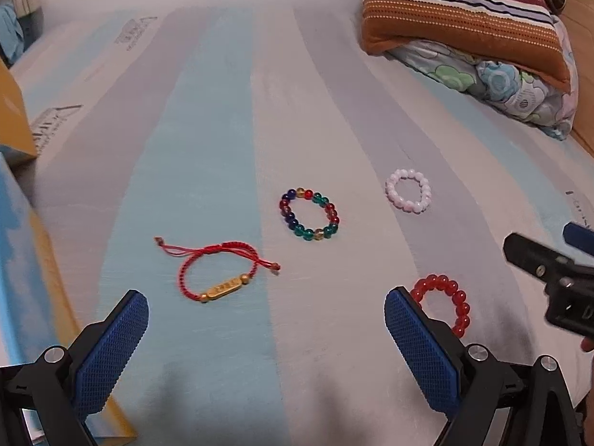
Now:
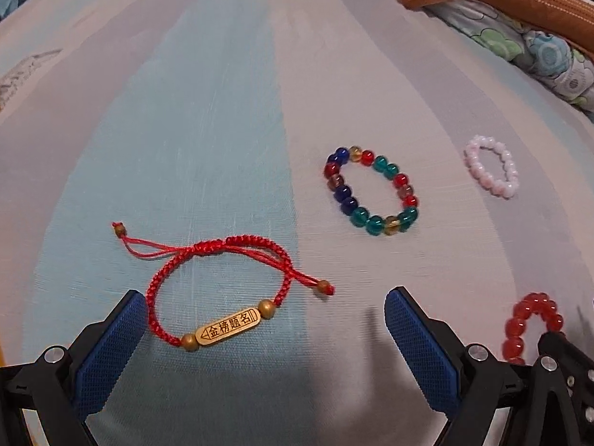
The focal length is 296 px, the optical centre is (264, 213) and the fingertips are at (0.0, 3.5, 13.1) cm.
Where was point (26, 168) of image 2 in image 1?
[82, 202]
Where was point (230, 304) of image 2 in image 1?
[225, 277]
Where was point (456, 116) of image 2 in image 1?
[386, 155]
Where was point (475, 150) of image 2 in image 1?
[393, 181]
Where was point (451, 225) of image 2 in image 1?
[364, 233]
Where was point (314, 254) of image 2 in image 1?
[271, 251]
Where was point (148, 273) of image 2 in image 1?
[179, 264]
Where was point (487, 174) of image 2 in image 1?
[399, 197]
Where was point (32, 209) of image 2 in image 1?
[94, 230]
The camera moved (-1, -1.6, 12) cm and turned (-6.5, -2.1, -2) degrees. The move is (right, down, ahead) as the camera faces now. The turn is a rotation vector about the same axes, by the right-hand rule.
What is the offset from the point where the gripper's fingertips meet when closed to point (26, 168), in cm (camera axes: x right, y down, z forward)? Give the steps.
In image 1: (82, 202)
Lens distortion: too large to triangulate
Estimated depth ~ 17.4 cm
Right of the camera ~ -18.7 cm
Down from the camera ~ -3.5 cm
Offset = (right, down, depth) - fingertips = (-18.7, -3.5, 17.4) - (0.0, 3.5, 13.1) = (-18.7, -7.0, 4.3) cm
Between the fingers? no
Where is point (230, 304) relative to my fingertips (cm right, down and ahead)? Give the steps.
In image 1: (225, 277)
Lens distortion: small
Corrected for the turn = (225, 277) rotated by (6.5, 2.1, 2) degrees = (235, 241)
Disparity in y = 241 - 304 = -63 px
Pixels from centre = 241 - 213 = 28 px
Depth = (focal length * move down - pixels from centre * move ahead) / disparity = (296 * (-1.6) - 28 * 12) / (-63) = (-473.6 - 336) / (-63) = -809.6 / (-63) = 12.9 cm
Right of the camera ~ -1.6 cm
Down from the camera ~ 4.1 cm
Offset = (right, down, depth) - fingertips = (-1.6, 4.1, 12.9) - (0.0, 3.5, 13.1) = (-1.6, 0.6, -0.2) cm
Between the fingers? yes
